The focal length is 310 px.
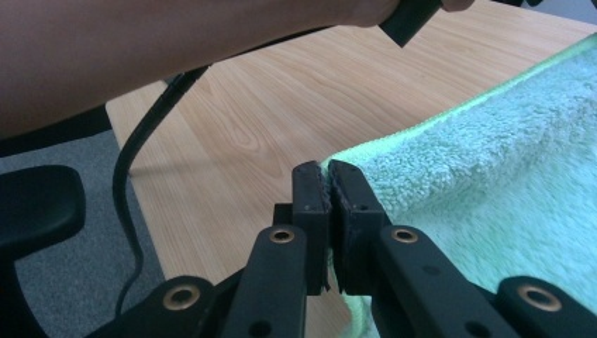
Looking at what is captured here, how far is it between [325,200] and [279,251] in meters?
0.024

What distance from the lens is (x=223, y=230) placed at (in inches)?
8.08

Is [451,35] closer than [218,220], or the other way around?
[218,220]

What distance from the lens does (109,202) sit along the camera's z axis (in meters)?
1.101

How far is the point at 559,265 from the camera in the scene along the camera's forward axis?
15.3 cm

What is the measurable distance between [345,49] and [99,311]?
917 millimetres

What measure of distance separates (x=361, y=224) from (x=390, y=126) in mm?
220

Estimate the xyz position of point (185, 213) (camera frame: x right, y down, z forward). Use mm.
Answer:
(-80, 32, 217)

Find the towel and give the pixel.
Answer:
(493, 141)

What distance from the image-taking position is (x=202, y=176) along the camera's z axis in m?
0.243

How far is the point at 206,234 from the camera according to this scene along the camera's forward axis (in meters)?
0.203

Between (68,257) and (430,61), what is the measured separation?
1.126m

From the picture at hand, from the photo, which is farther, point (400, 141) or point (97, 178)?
point (97, 178)

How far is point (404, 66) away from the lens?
356 mm

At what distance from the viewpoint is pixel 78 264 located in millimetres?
930

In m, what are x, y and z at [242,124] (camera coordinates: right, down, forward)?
(-0.052, -0.041, 0.289)

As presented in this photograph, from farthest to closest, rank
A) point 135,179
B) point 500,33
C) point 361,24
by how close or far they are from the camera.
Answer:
point 500,33 > point 135,179 > point 361,24

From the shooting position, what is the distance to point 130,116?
311 mm
